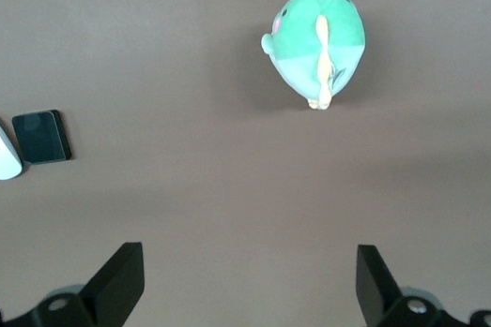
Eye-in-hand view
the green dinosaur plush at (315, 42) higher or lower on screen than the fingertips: Higher
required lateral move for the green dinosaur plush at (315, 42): Right
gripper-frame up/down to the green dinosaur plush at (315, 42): 0.116 m up
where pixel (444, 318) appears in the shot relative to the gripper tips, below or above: Below
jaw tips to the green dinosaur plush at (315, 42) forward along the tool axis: 0.225 m
